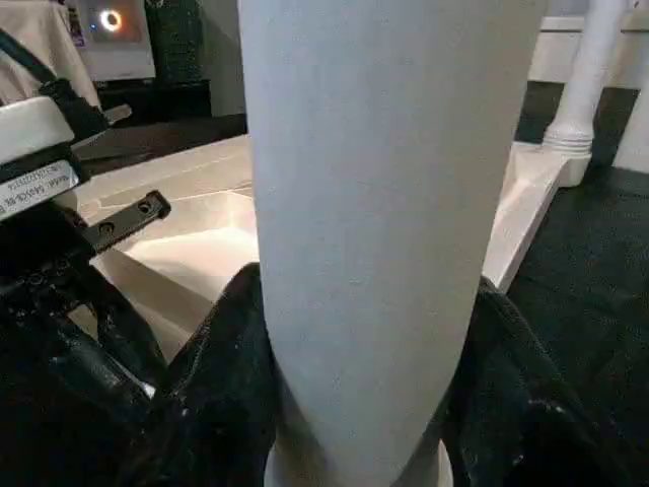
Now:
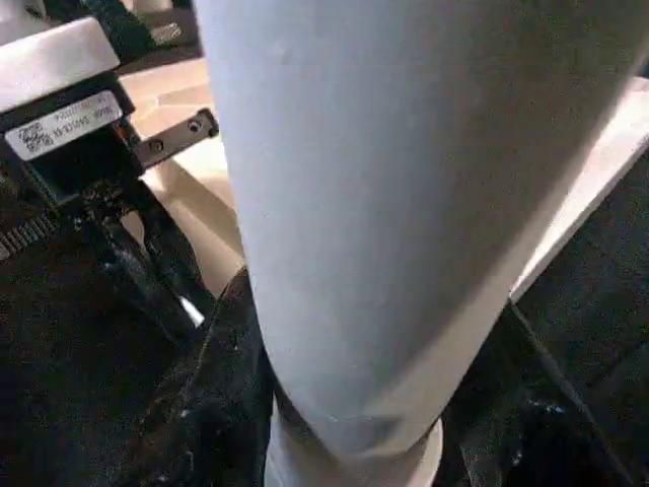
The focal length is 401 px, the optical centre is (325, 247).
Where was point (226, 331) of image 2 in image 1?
on the gripper
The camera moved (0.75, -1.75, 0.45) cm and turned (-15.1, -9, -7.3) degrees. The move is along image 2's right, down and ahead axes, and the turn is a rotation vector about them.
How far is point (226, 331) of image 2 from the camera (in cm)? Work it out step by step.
In image 1: it moves with the camera, so can't triangulate
Depth ≈ 7.4 cm
